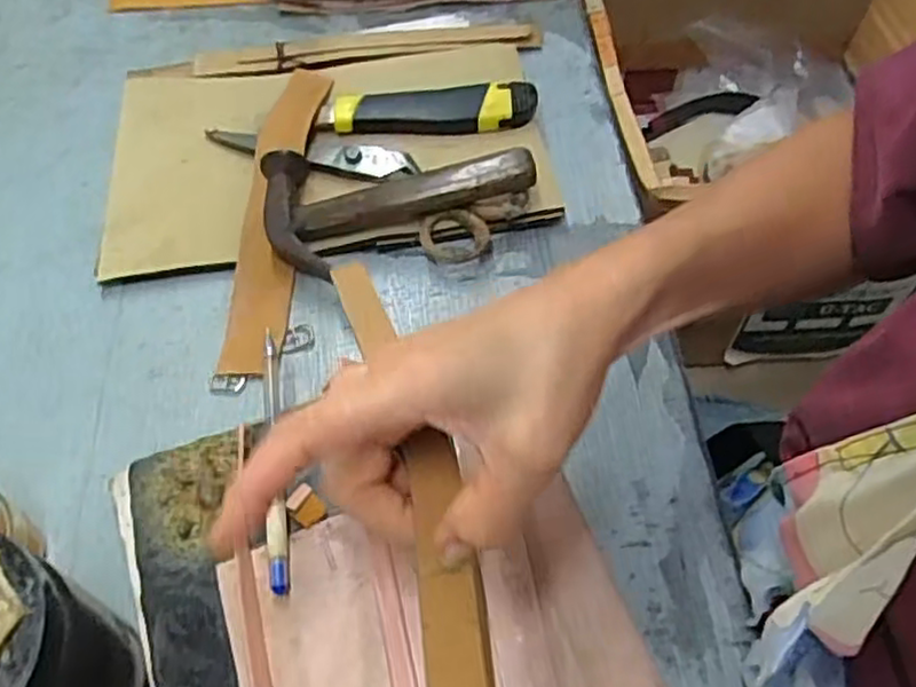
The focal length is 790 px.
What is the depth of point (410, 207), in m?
0.489
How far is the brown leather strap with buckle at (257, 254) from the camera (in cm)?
52.5
